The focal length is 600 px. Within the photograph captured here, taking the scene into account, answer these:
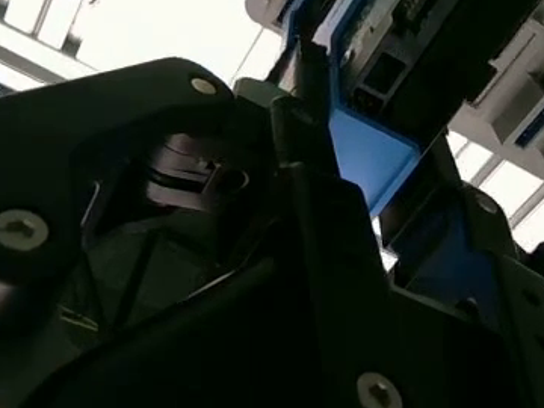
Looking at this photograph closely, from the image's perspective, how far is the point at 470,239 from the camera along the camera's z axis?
11.0 cm

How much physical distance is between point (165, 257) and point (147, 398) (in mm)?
1422

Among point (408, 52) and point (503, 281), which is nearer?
point (503, 281)

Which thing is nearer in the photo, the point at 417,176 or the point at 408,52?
the point at 408,52

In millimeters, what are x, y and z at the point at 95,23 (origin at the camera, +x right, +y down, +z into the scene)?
(-92, -95, 314)

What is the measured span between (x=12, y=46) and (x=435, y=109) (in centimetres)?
27.6

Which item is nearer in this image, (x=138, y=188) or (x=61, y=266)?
(x=61, y=266)

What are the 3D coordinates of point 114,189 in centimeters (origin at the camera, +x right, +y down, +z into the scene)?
(-2.6, -0.3, 10.3)

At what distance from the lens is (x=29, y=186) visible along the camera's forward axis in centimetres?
7.4

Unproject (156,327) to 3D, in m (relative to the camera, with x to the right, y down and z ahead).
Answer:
(-0.013, 0.014, 0.072)

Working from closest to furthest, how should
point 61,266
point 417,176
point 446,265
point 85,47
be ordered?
point 61,266
point 446,265
point 417,176
point 85,47

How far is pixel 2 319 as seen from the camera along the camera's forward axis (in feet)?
0.22

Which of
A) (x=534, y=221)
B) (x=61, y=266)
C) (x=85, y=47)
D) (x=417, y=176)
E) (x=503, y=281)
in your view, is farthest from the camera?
(x=534, y=221)

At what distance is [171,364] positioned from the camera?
0.225 ft

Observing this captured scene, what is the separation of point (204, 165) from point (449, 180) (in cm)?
5.5

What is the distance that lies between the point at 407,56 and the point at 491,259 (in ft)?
0.14

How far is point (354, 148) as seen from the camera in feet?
0.40

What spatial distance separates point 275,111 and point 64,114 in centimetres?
4.0

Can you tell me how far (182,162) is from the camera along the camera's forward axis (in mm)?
105

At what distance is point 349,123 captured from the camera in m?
0.12

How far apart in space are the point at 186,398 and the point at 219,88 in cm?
5.9

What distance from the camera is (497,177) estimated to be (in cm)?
35.2

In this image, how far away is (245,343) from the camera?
75mm
